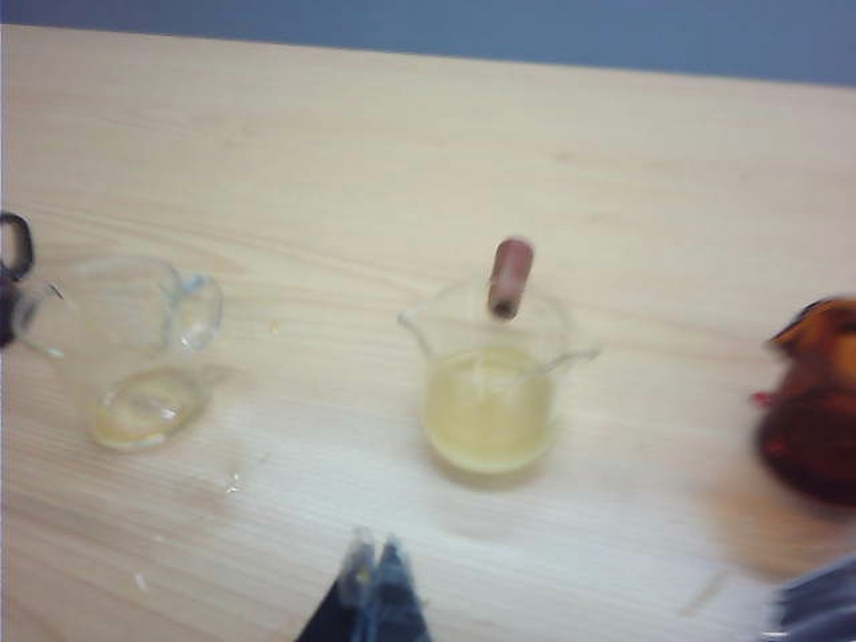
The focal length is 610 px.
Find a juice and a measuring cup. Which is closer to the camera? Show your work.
Juice: at (486, 415), depth: about 27.0 cm
Measuring cup: at (123, 327), depth: about 31.8 cm
Depths: 27.0 < 31.8
Answer: juice
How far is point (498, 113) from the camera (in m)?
0.520
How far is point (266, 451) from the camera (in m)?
0.256
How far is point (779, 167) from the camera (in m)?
0.441
